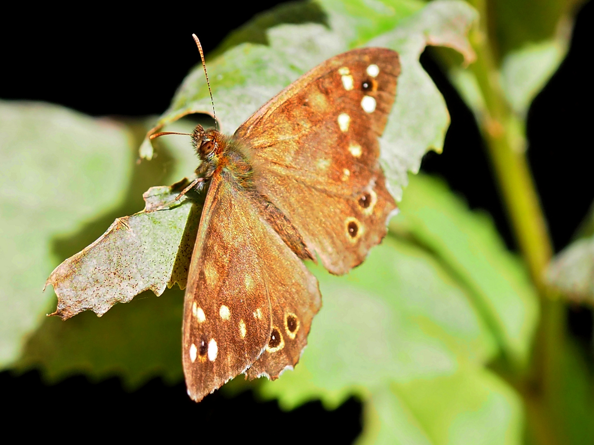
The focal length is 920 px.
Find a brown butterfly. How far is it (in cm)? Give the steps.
Position in the image: (283, 215)
Opposite edges: (197, 399), (364, 49)
Apparent span = sqrt((364 - 197)**2 + (399 - 49)**2) = 388 px
Real span ~ 4.2 cm
Distance from the camera = focal length * real span / apparent span = 920 * 4.2 / 388 = 10.0 cm
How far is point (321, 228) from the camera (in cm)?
10.3
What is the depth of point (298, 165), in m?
0.103
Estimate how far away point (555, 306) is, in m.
0.131
